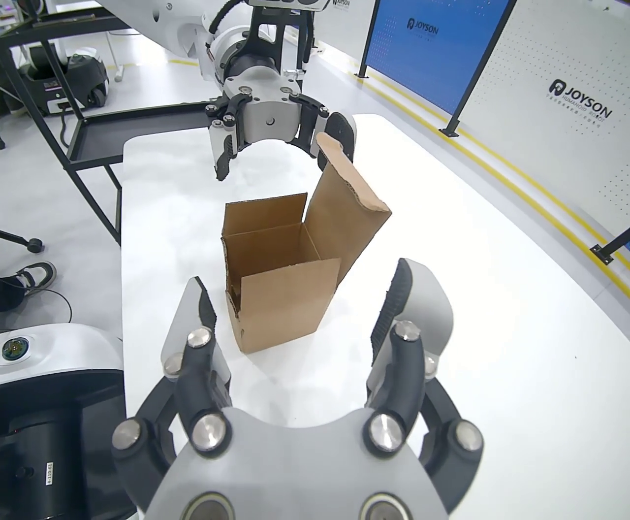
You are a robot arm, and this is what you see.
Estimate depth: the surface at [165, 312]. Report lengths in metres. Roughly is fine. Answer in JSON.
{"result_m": 0.25}
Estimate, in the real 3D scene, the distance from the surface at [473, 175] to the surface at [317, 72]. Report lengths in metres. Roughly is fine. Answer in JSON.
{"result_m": 2.02}
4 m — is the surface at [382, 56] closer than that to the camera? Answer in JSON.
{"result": true}
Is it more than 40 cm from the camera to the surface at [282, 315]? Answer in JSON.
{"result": false}
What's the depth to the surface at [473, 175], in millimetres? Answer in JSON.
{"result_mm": 1710}
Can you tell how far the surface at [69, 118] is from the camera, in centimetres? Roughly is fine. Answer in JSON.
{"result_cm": 162}
